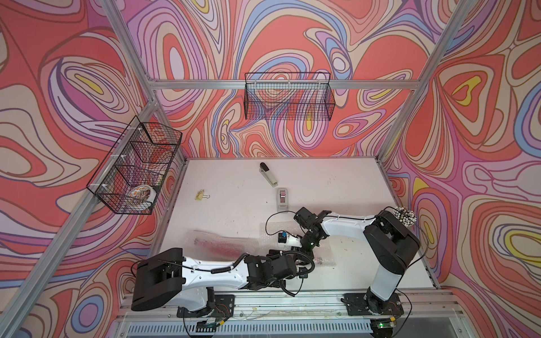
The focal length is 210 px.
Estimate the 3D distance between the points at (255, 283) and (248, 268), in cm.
4.3
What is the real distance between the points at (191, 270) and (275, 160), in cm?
89.2
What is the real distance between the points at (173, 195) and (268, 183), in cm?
50.8
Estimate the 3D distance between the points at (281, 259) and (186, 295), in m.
0.266
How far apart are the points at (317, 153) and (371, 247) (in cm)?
81.0
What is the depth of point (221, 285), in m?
0.509
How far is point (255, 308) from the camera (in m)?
0.747
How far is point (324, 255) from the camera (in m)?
0.835
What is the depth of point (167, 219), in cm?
100.2
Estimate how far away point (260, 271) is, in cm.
58.2
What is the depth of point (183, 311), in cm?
73.3
